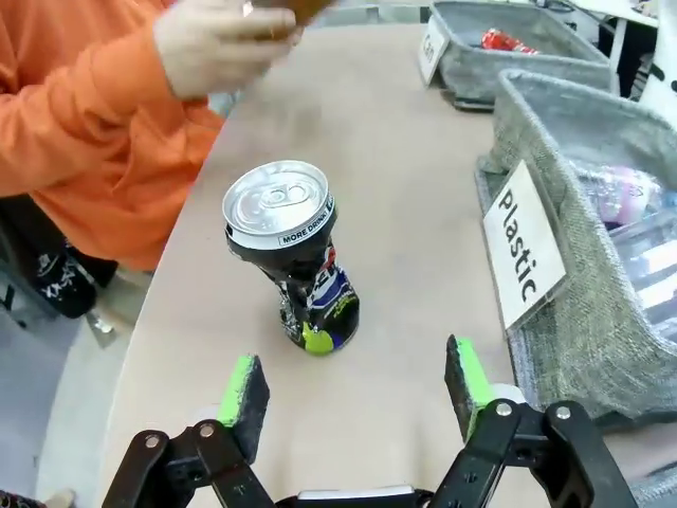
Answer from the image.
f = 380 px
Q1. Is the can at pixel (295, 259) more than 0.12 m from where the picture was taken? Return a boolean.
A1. true

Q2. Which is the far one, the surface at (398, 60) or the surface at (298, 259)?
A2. surface at (398, 60)

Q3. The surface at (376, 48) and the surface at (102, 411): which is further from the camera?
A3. surface at (102, 411)

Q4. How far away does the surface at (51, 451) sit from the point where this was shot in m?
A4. 0.994

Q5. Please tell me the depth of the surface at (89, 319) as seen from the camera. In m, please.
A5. 1.292

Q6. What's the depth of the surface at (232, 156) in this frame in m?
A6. 0.431

